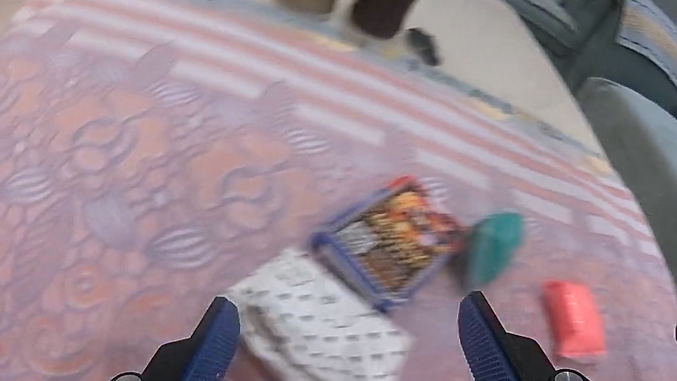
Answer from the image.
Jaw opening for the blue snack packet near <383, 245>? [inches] 2 inches
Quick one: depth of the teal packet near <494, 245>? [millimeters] 235 millimeters
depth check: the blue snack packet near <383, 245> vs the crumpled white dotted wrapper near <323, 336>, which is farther the blue snack packet
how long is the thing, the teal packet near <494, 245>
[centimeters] 6 centimeters
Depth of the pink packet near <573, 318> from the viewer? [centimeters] 25 centimeters
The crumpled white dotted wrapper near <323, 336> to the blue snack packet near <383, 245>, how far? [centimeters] 6 centimeters
